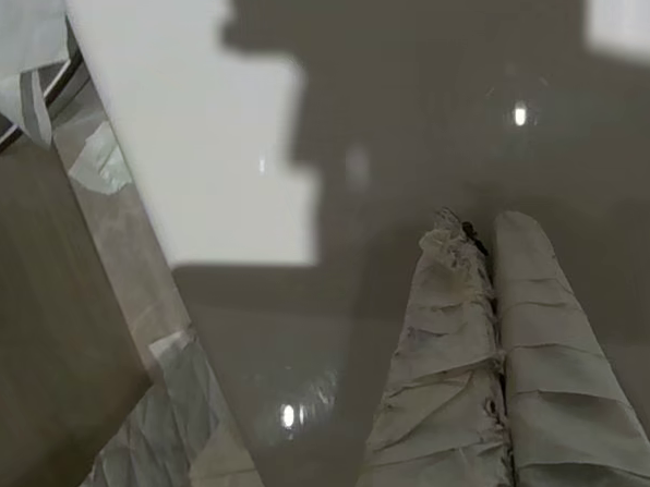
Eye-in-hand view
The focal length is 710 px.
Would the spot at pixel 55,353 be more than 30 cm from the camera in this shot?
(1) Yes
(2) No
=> (1)
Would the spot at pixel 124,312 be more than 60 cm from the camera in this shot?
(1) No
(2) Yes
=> (2)
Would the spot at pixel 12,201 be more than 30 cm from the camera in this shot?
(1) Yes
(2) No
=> (1)
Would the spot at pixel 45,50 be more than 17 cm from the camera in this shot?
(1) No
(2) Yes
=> (2)
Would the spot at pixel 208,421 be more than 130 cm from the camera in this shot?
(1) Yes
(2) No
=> (2)
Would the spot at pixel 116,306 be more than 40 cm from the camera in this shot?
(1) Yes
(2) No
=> (1)
